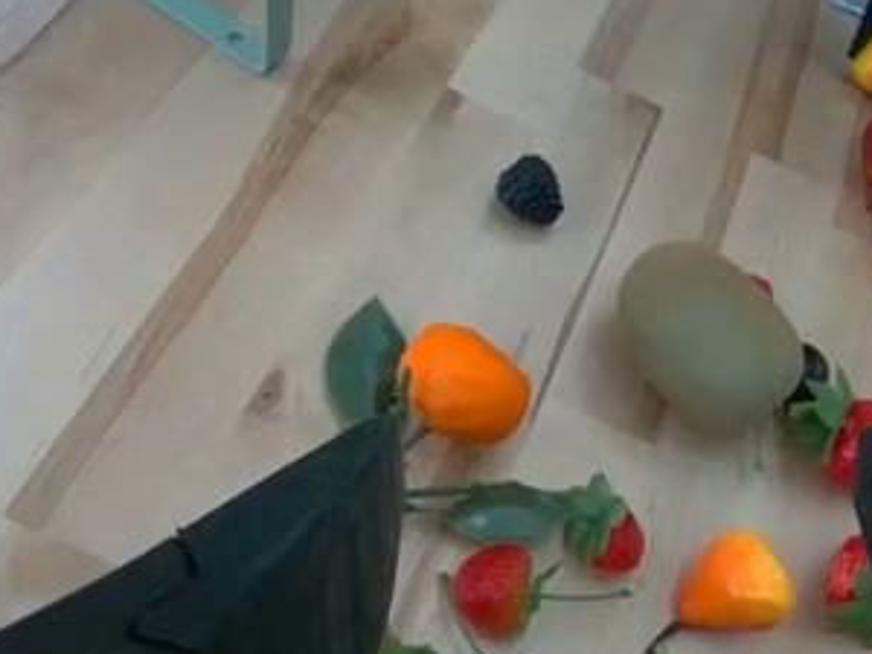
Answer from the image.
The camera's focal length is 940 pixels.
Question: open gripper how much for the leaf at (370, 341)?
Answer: I'd estimate 1.3 inches.

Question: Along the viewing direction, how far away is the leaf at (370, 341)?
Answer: Its depth is about 12.6 inches.

